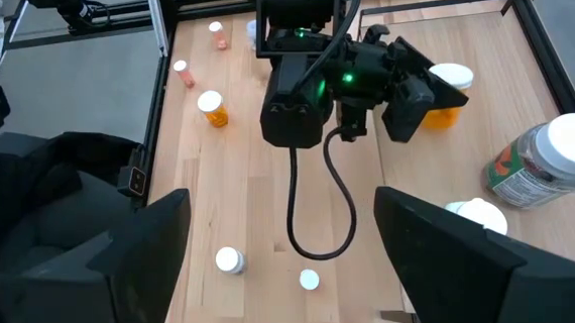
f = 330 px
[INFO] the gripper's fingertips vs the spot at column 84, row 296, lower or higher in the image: Higher.
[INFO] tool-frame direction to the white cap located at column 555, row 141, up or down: Down.
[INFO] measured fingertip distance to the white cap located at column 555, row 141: 29.6 cm.
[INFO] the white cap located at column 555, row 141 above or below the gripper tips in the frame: Above.
